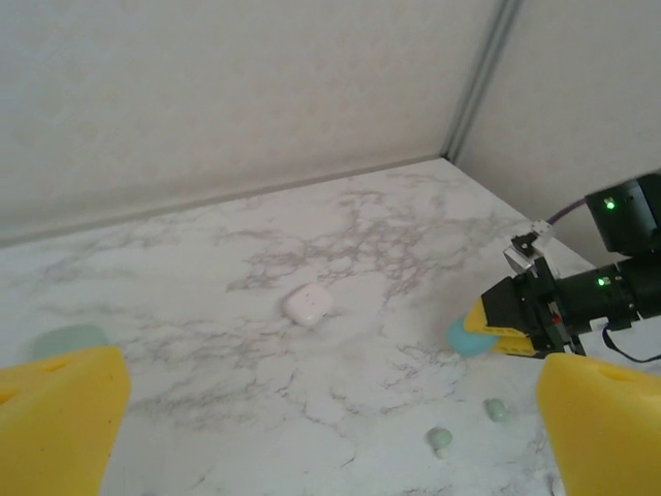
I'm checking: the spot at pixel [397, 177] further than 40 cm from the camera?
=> Yes.
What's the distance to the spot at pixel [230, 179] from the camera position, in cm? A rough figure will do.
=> Around 65 cm.
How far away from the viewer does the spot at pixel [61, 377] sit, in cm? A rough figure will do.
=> Around 7 cm.
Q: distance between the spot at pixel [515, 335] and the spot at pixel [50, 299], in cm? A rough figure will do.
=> Around 49 cm.
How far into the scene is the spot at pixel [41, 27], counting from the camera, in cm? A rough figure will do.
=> Around 40 cm.
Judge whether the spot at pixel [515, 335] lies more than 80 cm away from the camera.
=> No.
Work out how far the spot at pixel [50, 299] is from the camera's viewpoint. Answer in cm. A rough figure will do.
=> Around 44 cm.
